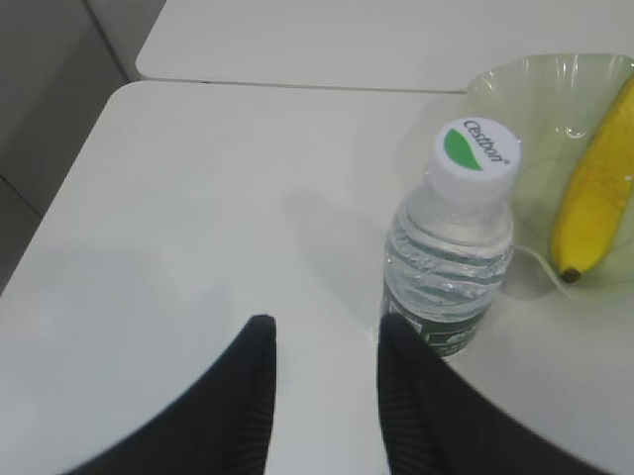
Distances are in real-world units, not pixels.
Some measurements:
range point <204, 394> to point <557, 137> ... 40.1 cm
range point <104, 193> to point <598, 404> ... 38.7 cm
range point <449, 26> to point <219, 314> ... 37.8 cm
range to point <219, 314> ... 33.9 cm
depth to point <598, 404> ... 28.9 cm
